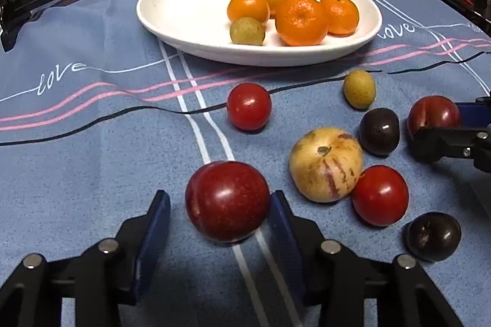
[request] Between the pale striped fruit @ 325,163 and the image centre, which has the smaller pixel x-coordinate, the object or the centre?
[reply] The centre.
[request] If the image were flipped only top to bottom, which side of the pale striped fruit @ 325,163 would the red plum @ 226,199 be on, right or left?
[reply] Left.
